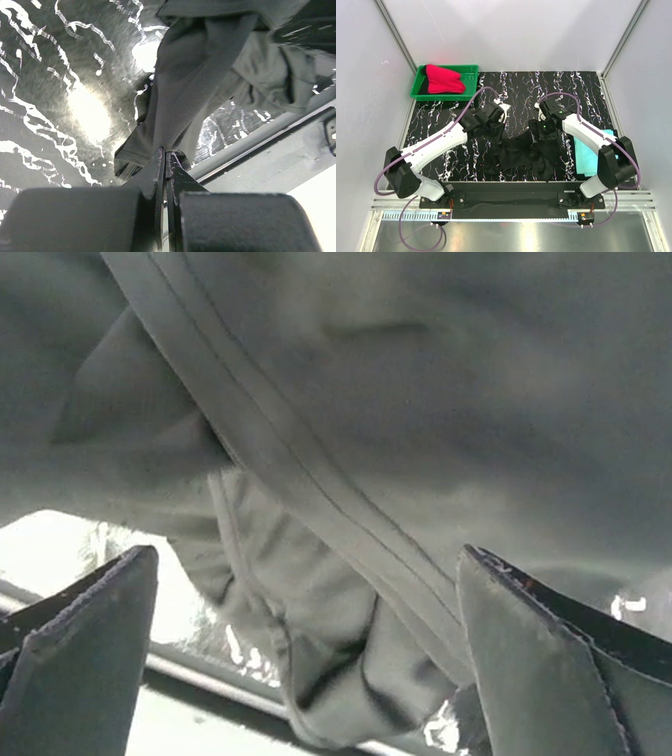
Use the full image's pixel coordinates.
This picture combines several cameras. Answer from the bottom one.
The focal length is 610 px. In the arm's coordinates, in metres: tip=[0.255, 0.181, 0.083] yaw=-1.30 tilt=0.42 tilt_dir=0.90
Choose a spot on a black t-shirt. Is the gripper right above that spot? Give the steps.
Black t-shirt: at (430, 333)
Where the gripper would land: (345, 467)
Offset right in the picture ≈ 0.020 m
Offset up in the picture ≈ 0.036 m
Picture right, in the arm's axes = (cos(yaw), sin(yaw)) = (cos(-1.30), sin(-1.30)) = (0.267, -0.964)
Picture up, in the arm's axes = (-sin(yaw), cos(yaw)) = (0.964, 0.267)
Move = offset right × picture right + offset up × picture up = 0.020 × (0.267, -0.964) + 0.036 × (0.964, 0.267) = (0.040, -0.010) m
New position = tip + move = (0.255, 0.181) + (0.040, -0.010) = (0.295, 0.171) m
Distance to move = √(0.040² + (-0.010)²) = 0.041 m
Lined up (within 0.02 m)? 0.041 ≥ 0.02, so no
